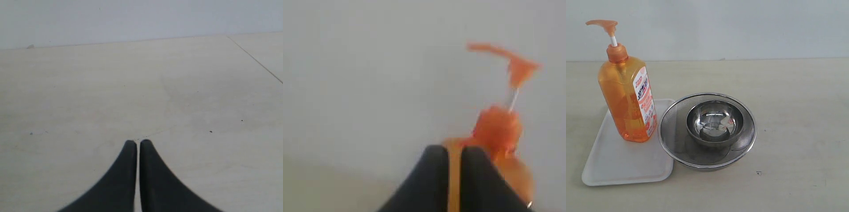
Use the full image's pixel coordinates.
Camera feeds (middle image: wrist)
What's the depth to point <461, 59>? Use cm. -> Approx. 66.6 cm
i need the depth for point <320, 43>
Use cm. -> Approx. 63.8 cm
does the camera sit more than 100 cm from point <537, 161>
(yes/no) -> No
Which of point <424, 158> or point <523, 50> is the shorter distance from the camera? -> Point <424, 158>
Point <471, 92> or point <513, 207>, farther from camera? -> Point <471, 92>
